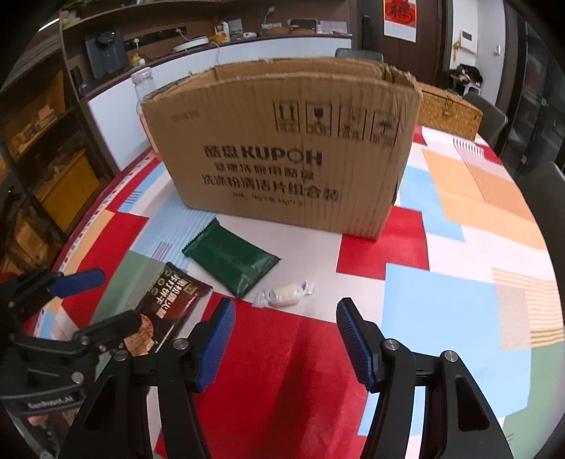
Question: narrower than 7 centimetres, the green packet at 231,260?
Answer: yes

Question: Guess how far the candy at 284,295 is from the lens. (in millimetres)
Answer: About 183 millimetres from the camera.

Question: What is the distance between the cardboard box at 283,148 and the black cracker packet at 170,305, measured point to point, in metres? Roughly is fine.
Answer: It's about 0.16 metres.

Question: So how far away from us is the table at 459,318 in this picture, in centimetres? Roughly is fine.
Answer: 15 centimetres or so.

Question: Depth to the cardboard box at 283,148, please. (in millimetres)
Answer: Its depth is about 152 millimetres.

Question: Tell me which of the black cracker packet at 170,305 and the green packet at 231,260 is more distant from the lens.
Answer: The green packet is the more distant one.

